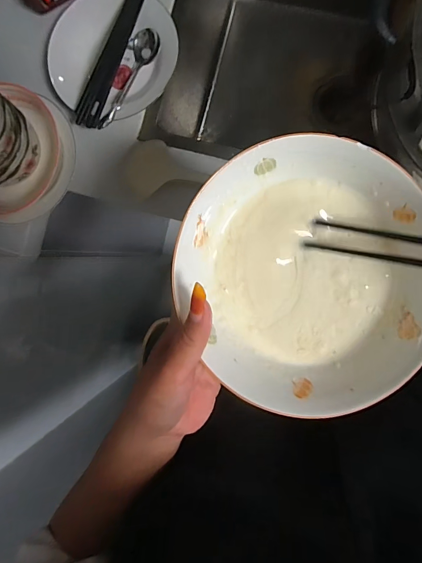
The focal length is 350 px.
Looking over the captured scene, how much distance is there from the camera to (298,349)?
10.57 inches

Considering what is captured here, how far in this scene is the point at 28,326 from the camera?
2.249 ft

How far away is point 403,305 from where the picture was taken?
24.6cm

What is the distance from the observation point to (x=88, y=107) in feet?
1.618

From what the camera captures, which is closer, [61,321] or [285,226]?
[285,226]

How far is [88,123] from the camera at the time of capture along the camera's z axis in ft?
1.627

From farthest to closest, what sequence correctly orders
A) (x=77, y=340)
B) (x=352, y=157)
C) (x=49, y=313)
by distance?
(x=77, y=340), (x=49, y=313), (x=352, y=157)

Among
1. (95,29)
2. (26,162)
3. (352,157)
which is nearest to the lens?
(352,157)

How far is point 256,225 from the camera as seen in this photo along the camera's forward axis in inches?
10.17

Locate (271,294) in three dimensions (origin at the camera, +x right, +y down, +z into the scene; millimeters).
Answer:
(47, 9, 268)

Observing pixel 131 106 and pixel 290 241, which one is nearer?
pixel 290 241

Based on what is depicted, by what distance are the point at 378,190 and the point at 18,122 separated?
45.5 centimetres

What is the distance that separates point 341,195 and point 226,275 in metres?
0.105

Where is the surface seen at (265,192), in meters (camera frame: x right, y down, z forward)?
(0.042, -0.068, 0.260)

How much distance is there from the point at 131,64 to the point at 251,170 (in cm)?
40.6

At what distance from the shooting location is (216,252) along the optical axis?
0.869 feet

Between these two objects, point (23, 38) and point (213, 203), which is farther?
point (23, 38)

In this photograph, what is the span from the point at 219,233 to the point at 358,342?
0.132 meters

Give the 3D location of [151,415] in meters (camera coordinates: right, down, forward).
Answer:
(-0.037, 0.084, 0.236)

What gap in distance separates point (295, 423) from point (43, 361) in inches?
24.58

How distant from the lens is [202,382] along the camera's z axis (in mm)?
272

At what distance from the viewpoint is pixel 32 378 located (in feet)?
2.366

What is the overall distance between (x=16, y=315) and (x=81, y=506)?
1.481 ft
